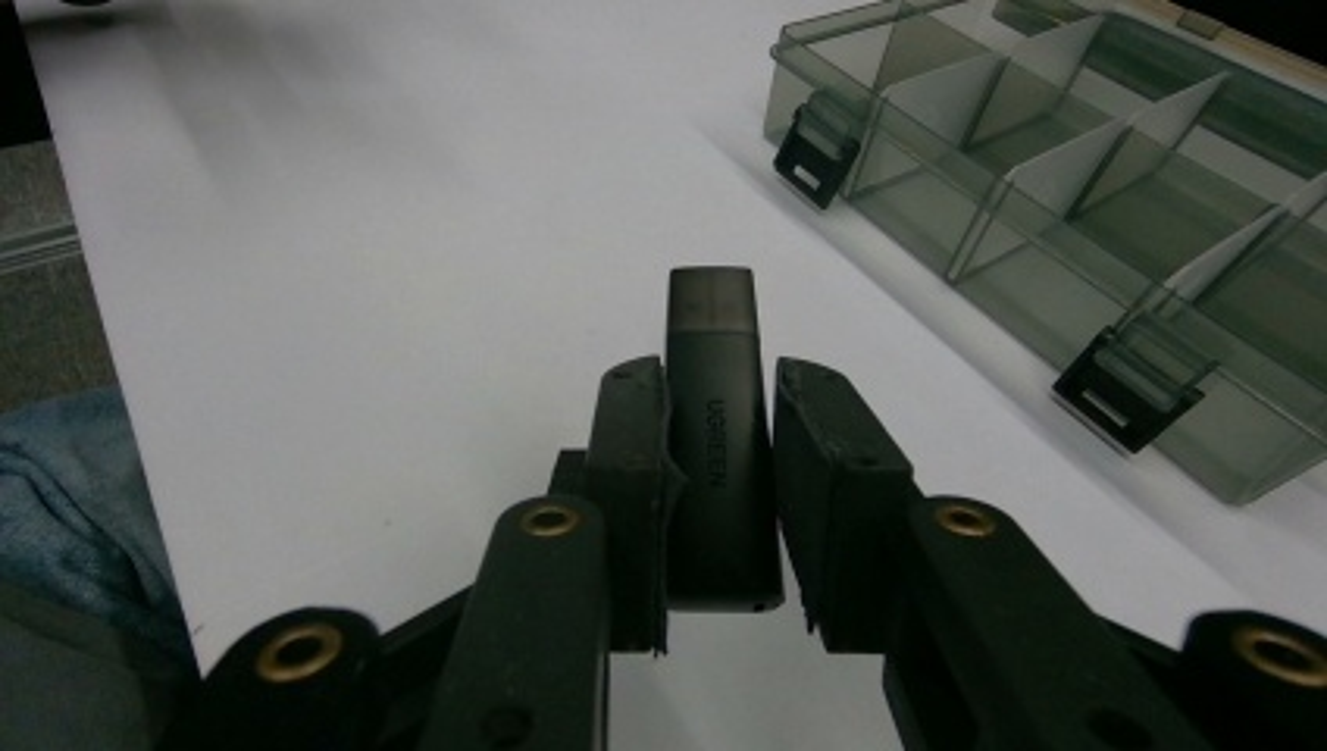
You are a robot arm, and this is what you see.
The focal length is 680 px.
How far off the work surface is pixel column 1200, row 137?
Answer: 2.2 cm
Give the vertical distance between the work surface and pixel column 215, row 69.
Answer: 0.0 cm
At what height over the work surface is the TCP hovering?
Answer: 5.6 cm
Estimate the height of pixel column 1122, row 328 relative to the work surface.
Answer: 3.0 cm
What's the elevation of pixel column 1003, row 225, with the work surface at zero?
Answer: 3.1 cm
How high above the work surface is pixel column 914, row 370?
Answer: 0.0 cm
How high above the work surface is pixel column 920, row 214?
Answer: 1.7 cm
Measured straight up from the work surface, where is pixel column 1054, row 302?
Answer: 2.0 cm
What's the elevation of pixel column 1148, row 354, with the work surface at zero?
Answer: 2.9 cm
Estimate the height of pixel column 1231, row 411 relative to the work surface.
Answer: 2.7 cm
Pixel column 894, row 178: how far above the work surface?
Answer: 2.2 cm
